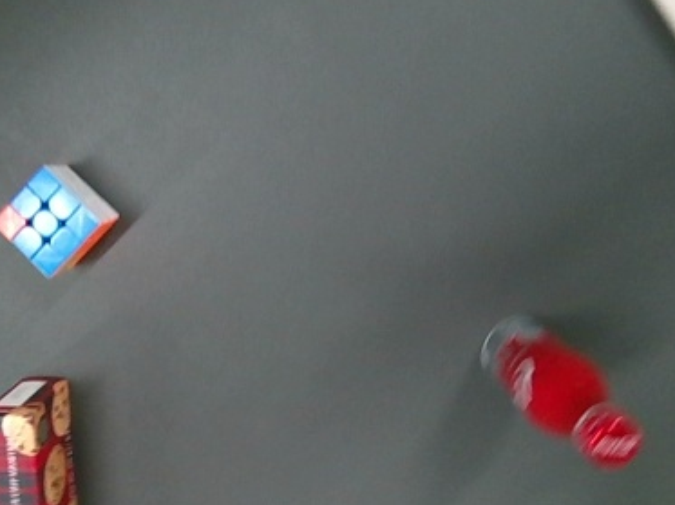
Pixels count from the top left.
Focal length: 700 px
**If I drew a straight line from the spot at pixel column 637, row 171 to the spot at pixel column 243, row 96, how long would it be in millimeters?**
Approximately 296mm.

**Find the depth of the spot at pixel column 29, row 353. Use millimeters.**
Approximately 545mm.

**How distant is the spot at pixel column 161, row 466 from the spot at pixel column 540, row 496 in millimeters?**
Approximately 318mm.

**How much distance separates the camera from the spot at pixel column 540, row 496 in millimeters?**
Approximately 585mm.

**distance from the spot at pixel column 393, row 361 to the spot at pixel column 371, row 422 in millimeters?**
Approximately 55mm.

